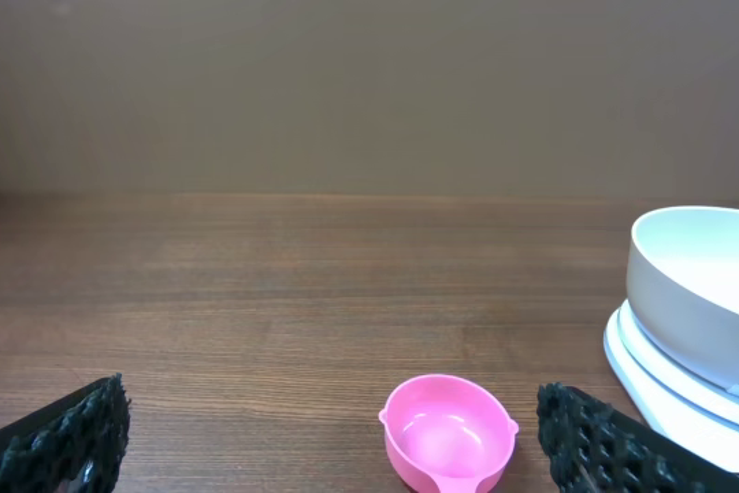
**Determine the vertical component, in the gripper camera image, of the pink scoop near (448, 432)'s offset from the gripper's pointing line. Use millimetres. Tell me briefly.**
Around 152 mm down, I think.

**Could you tell me how far to the left or right the scale near (672, 377) is from the fingers in millimetres? Tell me briefly.**
For the scale near (672, 377): 209 mm right.

**How far off is the bowl near (715, 274) from the hand's fingertips in millimetres? Tell me briefly.**
approx 377 mm

**What's the approach-axis offset to the scale near (672, 377) from the fingertips in millimetres? Tell me briefly.**
Approximately 145 mm.

**Which way should the end effector shift to line up with the pink scoop near (448, 432), left or right? Tell me briefly.**
Right.

